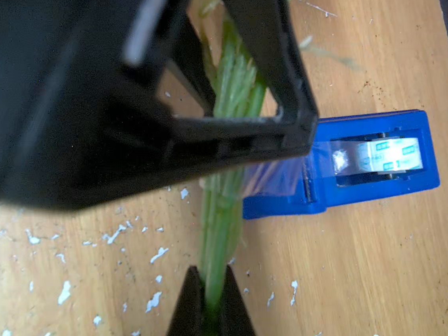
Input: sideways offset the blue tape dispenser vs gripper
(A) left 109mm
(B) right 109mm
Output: B
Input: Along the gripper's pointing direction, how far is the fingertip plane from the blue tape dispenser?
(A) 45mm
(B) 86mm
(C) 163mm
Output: B
